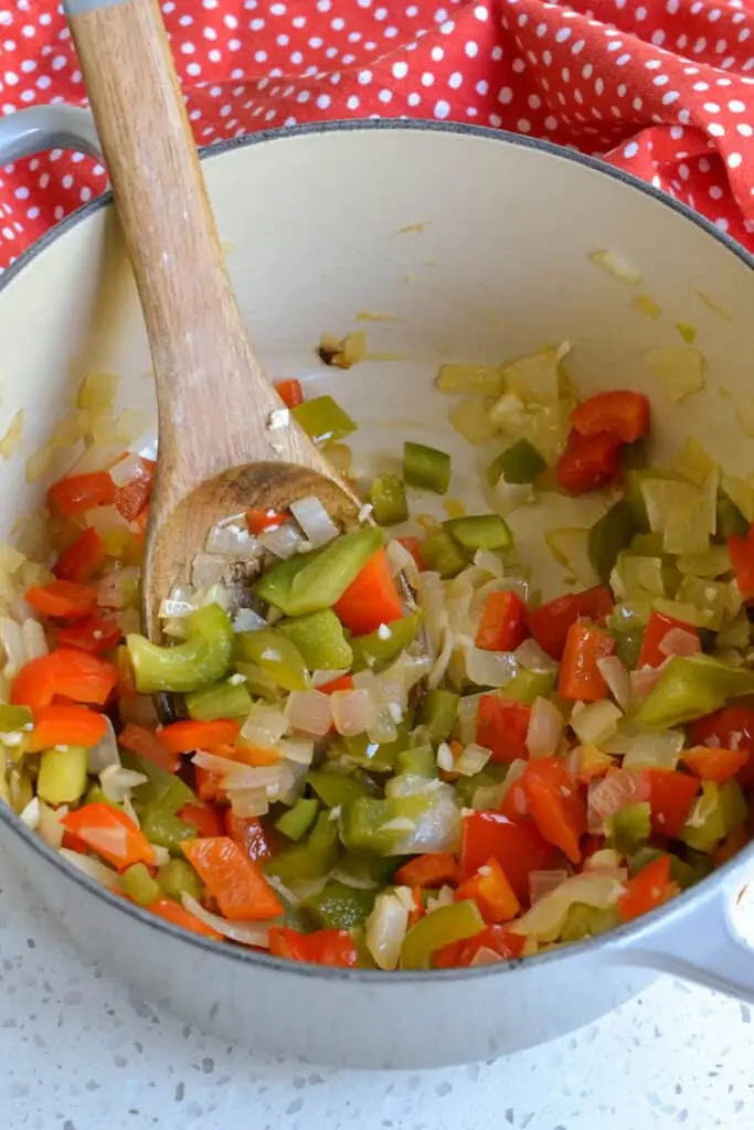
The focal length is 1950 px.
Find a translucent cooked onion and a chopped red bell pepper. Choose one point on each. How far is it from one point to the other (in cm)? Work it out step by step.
Translucent cooked onion: at (564, 901), depth ≈ 47.1 cm
Chopped red bell pepper: at (63, 679), depth ≈ 51.2 cm
Gap across the image ≈ 13.7 cm
Depth gap = 51.2 - 47.1 = 4.1 cm
Total distance = √(gap across the image² + depth gap²) = √(13.7² + 4.1²) = 14.3 cm
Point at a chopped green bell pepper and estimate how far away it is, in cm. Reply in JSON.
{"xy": [320, 573], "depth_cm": 52.9}
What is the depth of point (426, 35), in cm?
58.9
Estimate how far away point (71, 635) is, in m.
0.539
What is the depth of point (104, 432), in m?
0.572
